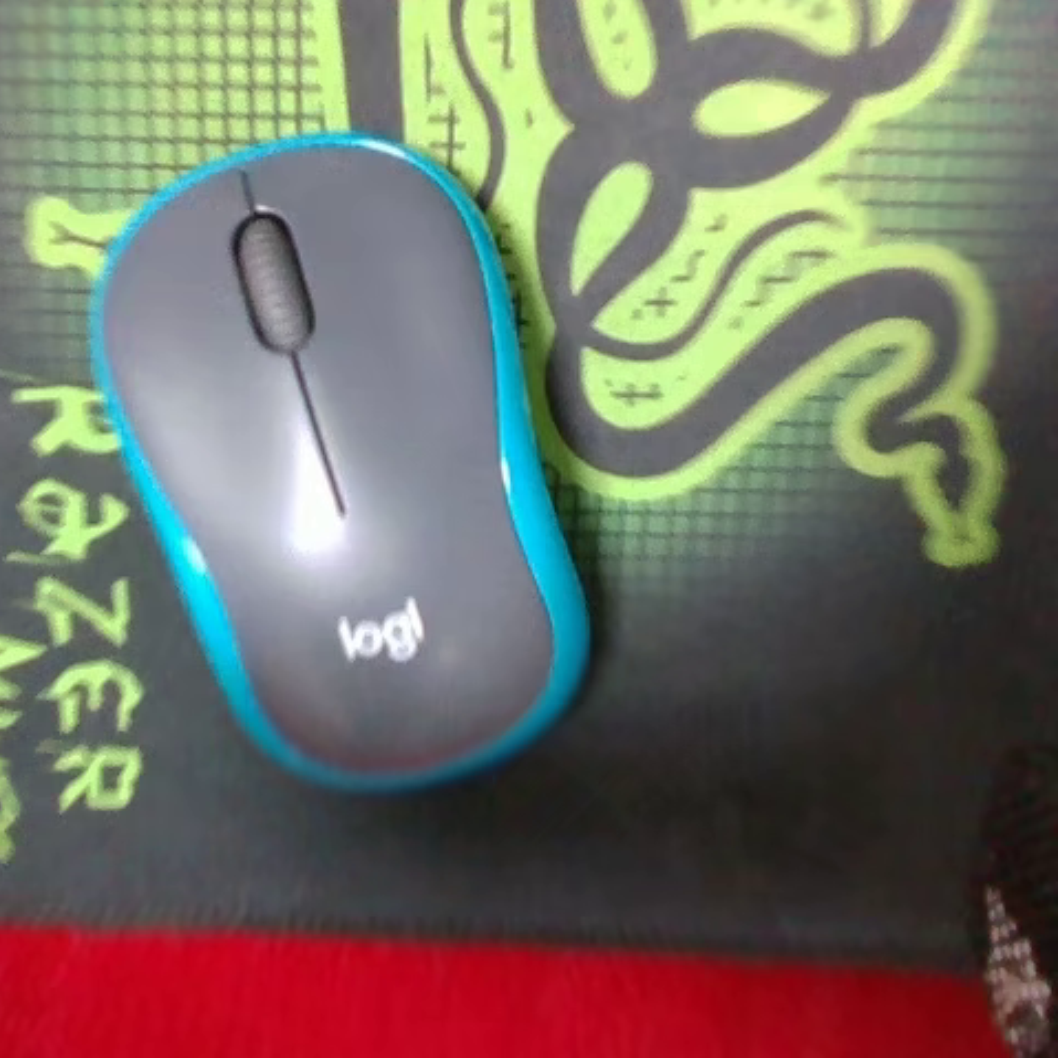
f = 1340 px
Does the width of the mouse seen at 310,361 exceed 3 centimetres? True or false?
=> True
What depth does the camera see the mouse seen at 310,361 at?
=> Roughly 17 centimetres
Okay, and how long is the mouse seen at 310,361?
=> Roughly 9 centimetres
